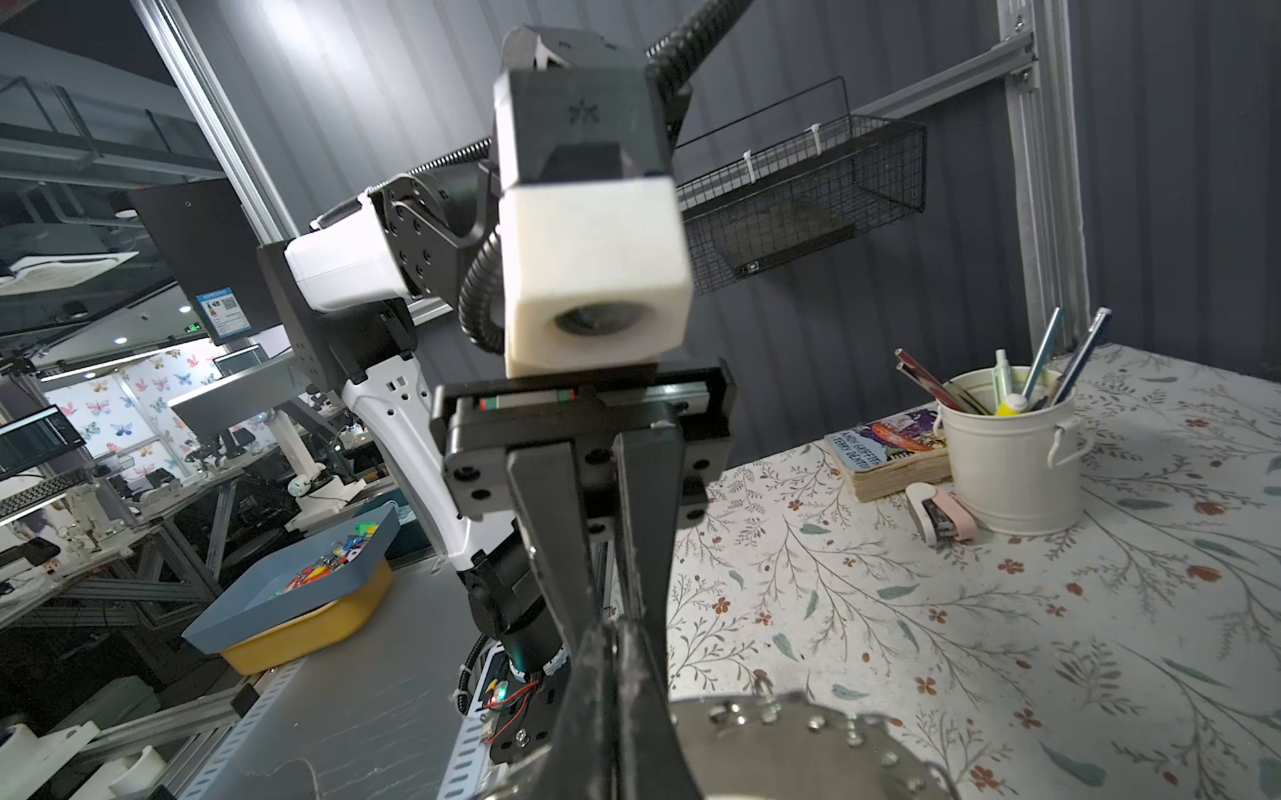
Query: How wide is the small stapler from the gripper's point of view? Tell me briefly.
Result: 44 mm or so.
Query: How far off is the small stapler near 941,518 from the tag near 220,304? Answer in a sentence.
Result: It's about 1021 mm.
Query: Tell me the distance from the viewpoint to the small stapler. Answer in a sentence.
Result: It's 423 mm away.
